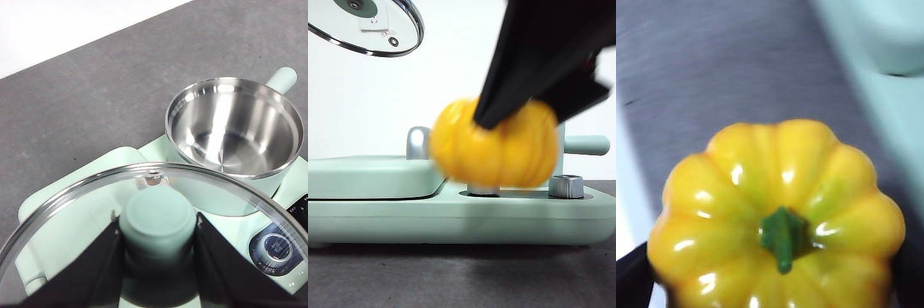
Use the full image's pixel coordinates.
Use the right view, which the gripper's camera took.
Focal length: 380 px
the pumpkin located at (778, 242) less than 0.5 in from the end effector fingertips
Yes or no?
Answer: No
